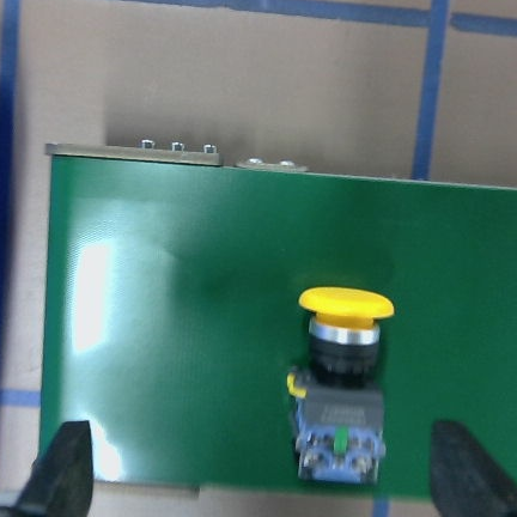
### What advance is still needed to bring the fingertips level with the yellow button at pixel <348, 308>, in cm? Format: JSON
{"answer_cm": 9}

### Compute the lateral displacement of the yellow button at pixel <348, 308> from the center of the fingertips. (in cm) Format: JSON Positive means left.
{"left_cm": -4}

